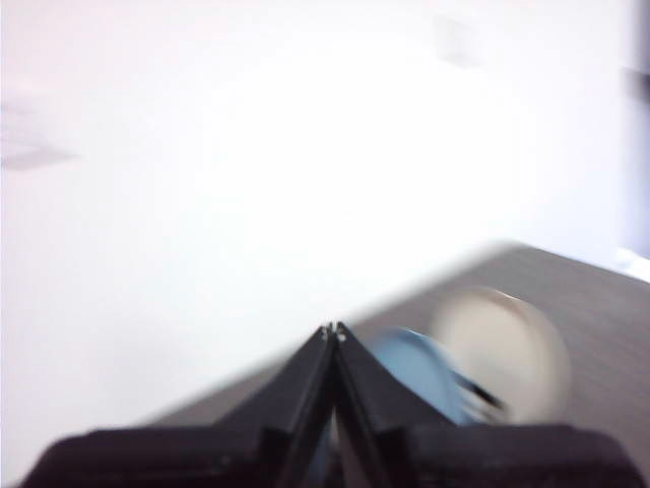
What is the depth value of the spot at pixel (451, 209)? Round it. 109 cm
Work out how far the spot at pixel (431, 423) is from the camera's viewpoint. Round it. 8 cm
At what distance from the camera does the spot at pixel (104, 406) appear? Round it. 78 cm
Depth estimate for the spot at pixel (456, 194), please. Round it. 109 cm
